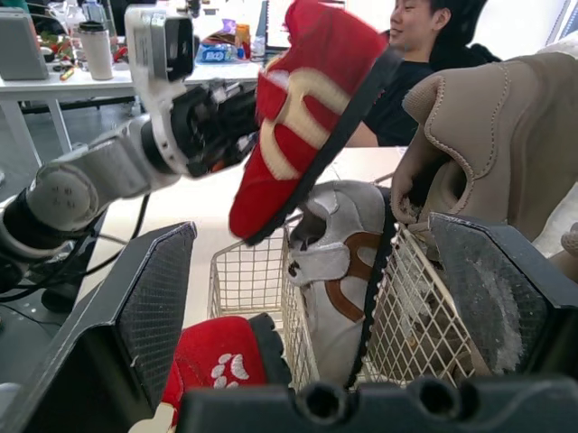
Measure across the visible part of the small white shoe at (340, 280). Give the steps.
True size: about 6.2 cm
Edge pixels: (289, 268), (376, 290)
Size in pixels = sqrt((376 - 289)^2 + (290 - 268)^2) = 90 px
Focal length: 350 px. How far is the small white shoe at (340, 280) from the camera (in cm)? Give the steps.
Depth = focal length * true size / size in pixels = 350 * 6.2 / 90 = 24.1 cm
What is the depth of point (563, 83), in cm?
14.6
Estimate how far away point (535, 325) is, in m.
0.062
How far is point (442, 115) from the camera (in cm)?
15.8
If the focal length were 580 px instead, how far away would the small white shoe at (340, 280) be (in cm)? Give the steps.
Depth = focal length * true size / size in pixels = 580 * 6.2 / 90 = 40.0 cm
